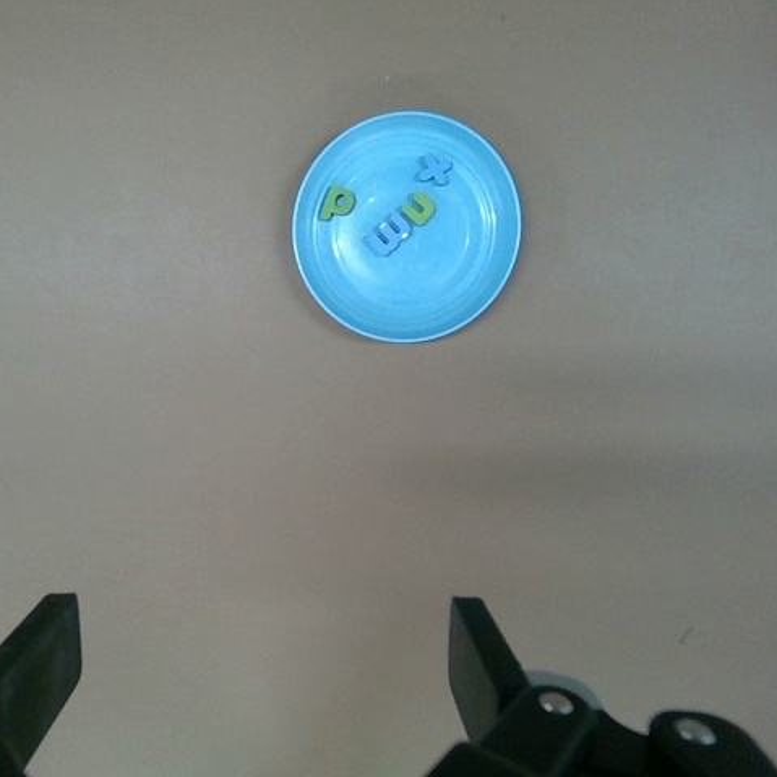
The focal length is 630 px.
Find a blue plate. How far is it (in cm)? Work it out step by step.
Position in the image: (407, 213)
Opposite edges: (406, 112), (406, 341)
Size in pixels = 341 - 112 = 229 px
Real size ~ 19.9 cm
Distance from the camera = focal length * real size / size in pixels = 630 * 19.9 / 229 = 54.7 cm
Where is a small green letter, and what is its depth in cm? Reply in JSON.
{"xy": [339, 200], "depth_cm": 57.2}
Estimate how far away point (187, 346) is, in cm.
61.1
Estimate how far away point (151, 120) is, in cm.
58.4
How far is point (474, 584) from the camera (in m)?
0.621
